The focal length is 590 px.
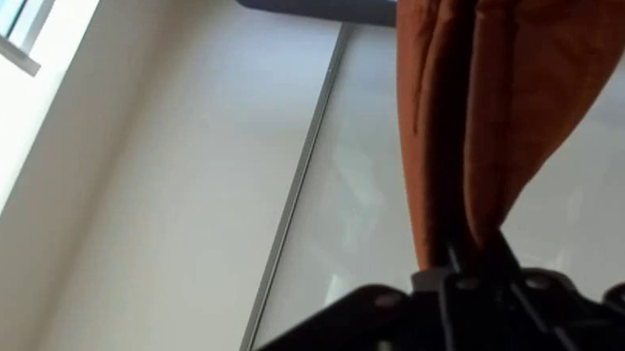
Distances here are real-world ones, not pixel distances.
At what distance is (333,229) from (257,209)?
0.223m

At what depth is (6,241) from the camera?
1543 mm

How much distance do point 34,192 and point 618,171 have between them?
4.985 ft

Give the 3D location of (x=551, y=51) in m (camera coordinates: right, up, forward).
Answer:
(0.057, 0.030, 0.136)

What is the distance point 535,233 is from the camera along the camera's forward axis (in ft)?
4.890

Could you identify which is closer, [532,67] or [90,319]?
[532,67]

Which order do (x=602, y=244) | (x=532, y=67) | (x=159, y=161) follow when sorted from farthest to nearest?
(x=159, y=161) → (x=602, y=244) → (x=532, y=67)

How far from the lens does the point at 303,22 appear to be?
1.797m

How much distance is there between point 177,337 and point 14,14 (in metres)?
0.944

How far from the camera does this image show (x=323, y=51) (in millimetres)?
1751

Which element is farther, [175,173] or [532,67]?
[175,173]

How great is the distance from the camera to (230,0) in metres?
1.882

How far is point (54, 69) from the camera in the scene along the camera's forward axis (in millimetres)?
1576

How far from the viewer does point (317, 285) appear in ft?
5.184

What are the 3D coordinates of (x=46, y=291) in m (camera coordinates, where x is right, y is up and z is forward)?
(-0.730, -0.322, 1.692)

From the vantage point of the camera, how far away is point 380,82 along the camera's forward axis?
170.0cm

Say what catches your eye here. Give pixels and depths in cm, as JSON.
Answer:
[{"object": "jersey", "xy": [538, 27], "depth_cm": 13.6}]

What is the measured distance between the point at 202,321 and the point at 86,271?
15.19 inches
